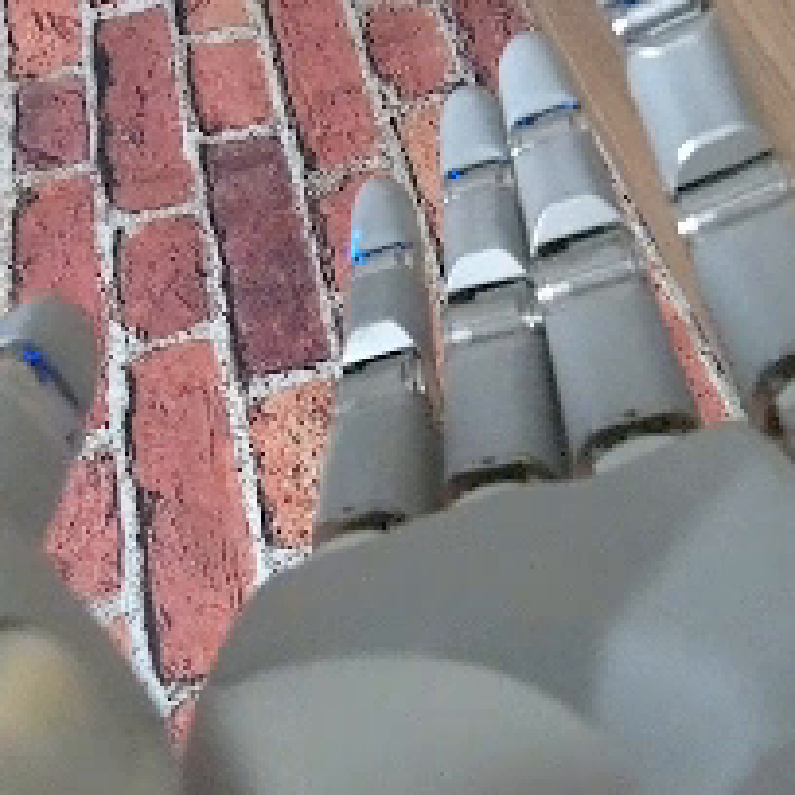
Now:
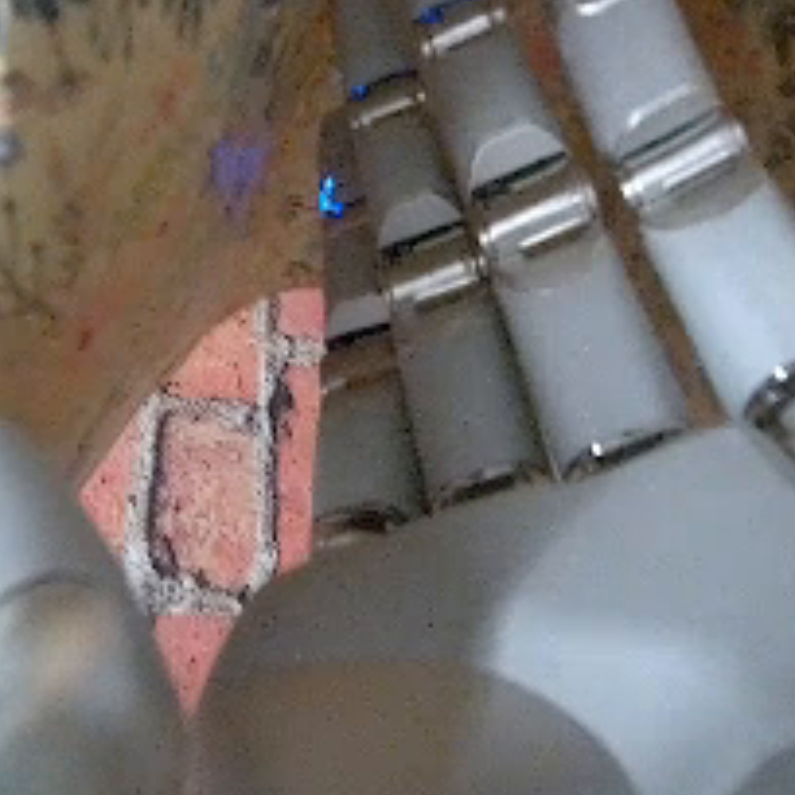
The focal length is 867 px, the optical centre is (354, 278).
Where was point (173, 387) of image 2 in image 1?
hidden
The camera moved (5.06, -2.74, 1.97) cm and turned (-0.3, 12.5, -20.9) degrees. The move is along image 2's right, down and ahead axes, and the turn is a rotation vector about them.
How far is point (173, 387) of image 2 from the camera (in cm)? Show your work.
Match in image 1: hidden, so can't triangulate
Depth by eye ~ 49.9 cm
